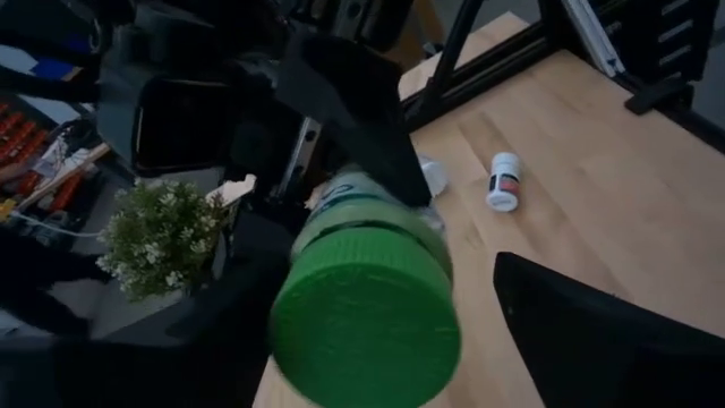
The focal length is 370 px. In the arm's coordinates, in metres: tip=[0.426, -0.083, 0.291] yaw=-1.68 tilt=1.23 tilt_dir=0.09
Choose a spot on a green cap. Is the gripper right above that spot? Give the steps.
Green cap: at (365, 332)
Where the gripper would land: (398, 271)
Error right in the picture: about -0.001 m
Error up in the picture: about -0.028 m
Picture right, in the arm's axes = (cos(yaw), sin(yaw)) = (cos(-1.68), sin(-1.68)) = (-0.109, -0.994)
Picture up, in the arm's axes = (-sin(yaw), cos(yaw)) = (0.994, -0.109)
Move = error right * picture right + error up * picture up = -0.001 * (-0.109, -0.994) + (-0.028) * (0.994, -0.109) = (-0.028, 0.004) m
Target = tip + move = (0.426, -0.083) + (-0.028, 0.004) = (0.398, -0.079) m
Distance to move = sqrt((-0.028)^2 + 0.004^2) = 0.028 m
Lined up (within 0.02 m)? 0.028 >= 0.02, so no
